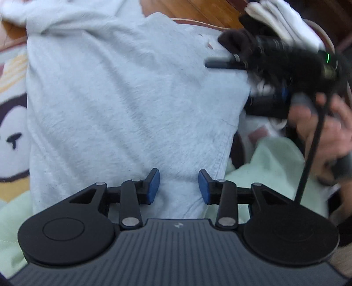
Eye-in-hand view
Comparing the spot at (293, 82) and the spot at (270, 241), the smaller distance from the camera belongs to the spot at (270, 241).
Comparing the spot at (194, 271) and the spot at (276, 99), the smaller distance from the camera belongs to the spot at (194, 271).
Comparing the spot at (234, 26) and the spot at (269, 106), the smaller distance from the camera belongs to the spot at (269, 106).
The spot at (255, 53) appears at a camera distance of 0.147 m.
